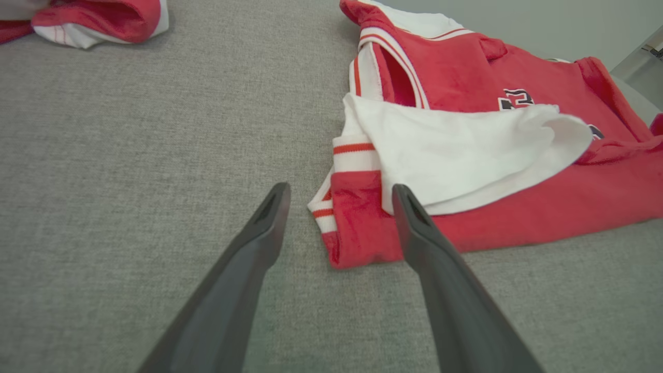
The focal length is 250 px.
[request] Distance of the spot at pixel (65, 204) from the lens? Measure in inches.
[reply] 4.1 in
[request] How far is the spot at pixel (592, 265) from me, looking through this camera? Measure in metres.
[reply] 0.151 m
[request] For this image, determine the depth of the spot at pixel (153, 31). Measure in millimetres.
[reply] 160 mm
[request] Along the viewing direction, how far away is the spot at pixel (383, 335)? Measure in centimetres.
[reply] 10.8 cm
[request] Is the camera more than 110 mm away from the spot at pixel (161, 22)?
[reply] Yes
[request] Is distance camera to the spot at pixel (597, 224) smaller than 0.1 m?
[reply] No
